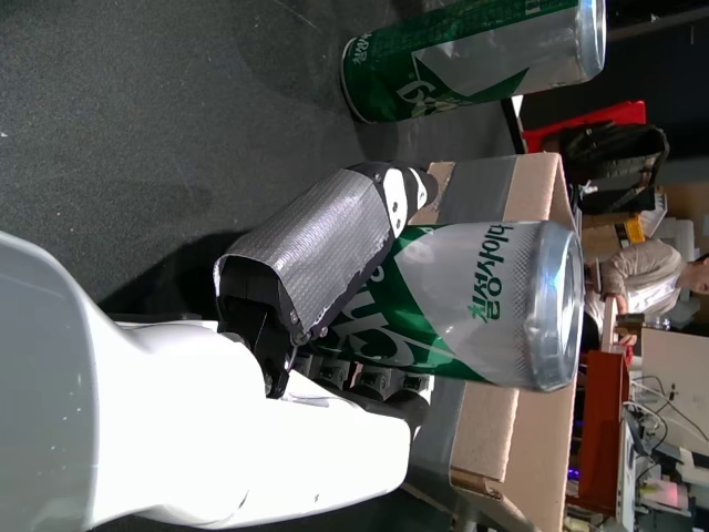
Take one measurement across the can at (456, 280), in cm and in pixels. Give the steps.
True size ≈ 5.0 cm
Edges: (443, 374), (464, 224)
Size in the image = sqrt((464 - 443)^2 + (374 - 224)^2) = 151 px
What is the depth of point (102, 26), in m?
0.145
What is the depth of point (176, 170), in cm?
16.7
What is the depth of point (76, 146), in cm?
13.9
